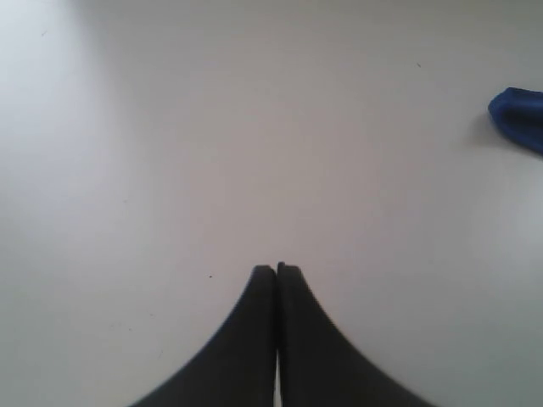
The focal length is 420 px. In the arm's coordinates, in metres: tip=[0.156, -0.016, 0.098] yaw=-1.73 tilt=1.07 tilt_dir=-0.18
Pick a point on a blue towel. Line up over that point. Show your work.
Blue towel: pixel (515, 110)
Where the gripper would land: (265, 400)
Offset right in the image ≈ 0.186 m
Offset up in the image ≈ 0.197 m
Image right, in the arm's axes = (cos(yaw), sin(yaw)) = (cos(-1.73), sin(-1.73)) = (-0.159, -0.987)
Image up, in the arm's axes = (-sin(yaw), cos(yaw)) = (0.987, -0.159)
Move = offset right × image right + offset up × image up = 0.186 × (-0.159, -0.987) + 0.197 × (0.987, -0.159) = (0.165, -0.215) m
New position = tip + move = (0.156, -0.016) + (0.165, -0.215) = (0.321, -0.231) m
Distance to move = √(0.165² + (-0.215)²) = 0.271 m
Lined up before the move (within 0.02 m)? 0.271 ≥ 0.02, so no
